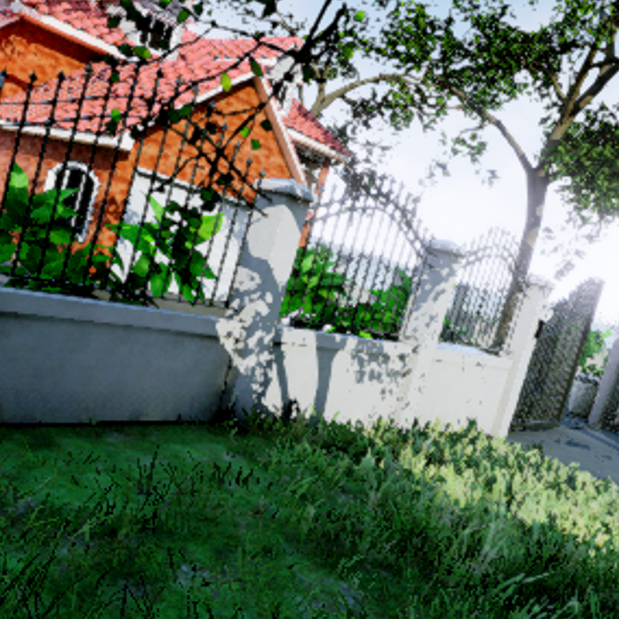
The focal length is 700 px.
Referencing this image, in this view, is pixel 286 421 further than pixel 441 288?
No

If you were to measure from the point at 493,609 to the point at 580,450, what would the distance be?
9.40 metres

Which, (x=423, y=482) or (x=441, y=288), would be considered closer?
(x=423, y=482)

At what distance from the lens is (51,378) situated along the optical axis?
4.89 metres

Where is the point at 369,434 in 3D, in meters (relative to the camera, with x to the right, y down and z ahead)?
(0.52, 1.20, 7.09)

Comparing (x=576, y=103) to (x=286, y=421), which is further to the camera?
(x=576, y=103)

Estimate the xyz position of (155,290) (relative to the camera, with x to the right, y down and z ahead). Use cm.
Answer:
(-159, -20, 694)

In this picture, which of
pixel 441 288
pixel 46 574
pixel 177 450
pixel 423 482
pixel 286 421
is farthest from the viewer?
pixel 441 288

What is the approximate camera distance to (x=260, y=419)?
22.5ft

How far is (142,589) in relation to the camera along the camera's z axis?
127 inches

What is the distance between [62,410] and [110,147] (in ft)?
32.9

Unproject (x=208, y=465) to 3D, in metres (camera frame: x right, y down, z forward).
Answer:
(-0.76, 1.12, 5.07)

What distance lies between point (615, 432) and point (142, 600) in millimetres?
15769

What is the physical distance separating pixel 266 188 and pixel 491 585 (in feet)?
12.0

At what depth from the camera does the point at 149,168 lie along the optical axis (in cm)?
1449

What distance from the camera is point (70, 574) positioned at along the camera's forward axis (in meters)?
3.12

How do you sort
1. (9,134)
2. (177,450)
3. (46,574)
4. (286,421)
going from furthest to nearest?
(9,134), (286,421), (177,450), (46,574)

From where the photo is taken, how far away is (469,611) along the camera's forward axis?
424 centimetres

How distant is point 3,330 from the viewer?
14.6ft

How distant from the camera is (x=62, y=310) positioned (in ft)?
15.7

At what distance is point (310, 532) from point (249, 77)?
1310 centimetres

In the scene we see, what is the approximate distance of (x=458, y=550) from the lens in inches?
188

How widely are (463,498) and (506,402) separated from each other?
6179 millimetres
